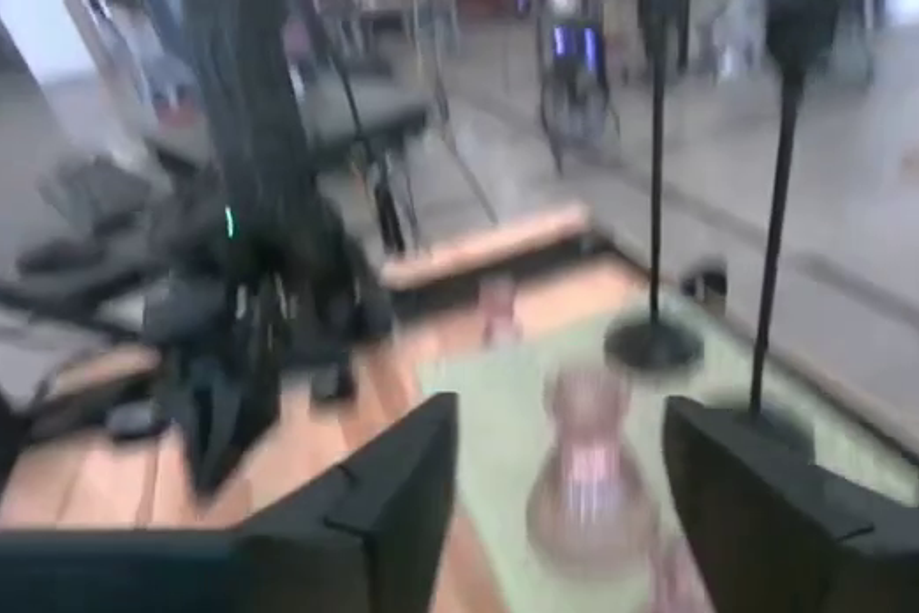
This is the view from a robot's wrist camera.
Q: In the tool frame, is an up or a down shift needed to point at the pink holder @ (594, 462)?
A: down
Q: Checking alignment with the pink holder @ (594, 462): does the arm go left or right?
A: right
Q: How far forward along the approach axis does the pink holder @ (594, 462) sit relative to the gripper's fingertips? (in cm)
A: 12.5
